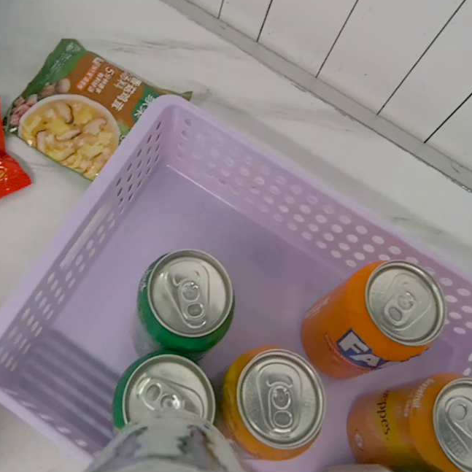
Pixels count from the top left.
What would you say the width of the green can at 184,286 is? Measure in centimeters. 6.2
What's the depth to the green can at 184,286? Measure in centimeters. 31.8
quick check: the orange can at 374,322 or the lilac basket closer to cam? orange can
